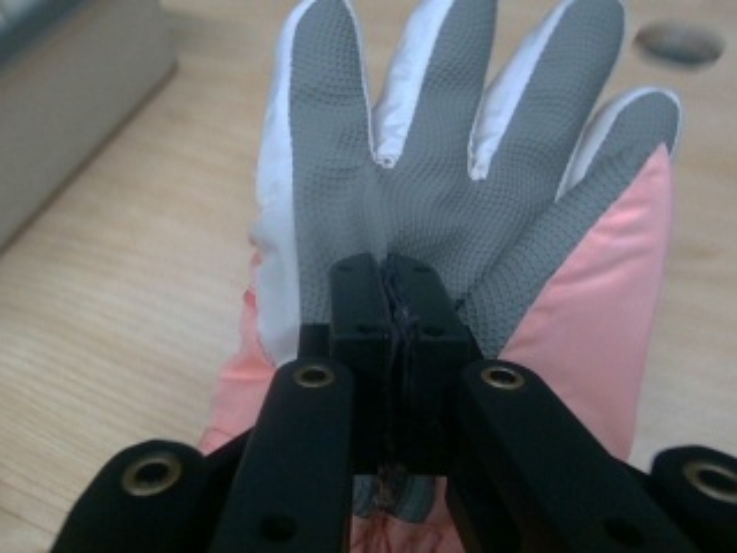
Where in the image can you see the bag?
This photo doesn't show any bag.

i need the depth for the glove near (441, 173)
Around 14.7 cm.

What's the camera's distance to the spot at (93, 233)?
25.3 cm from the camera.

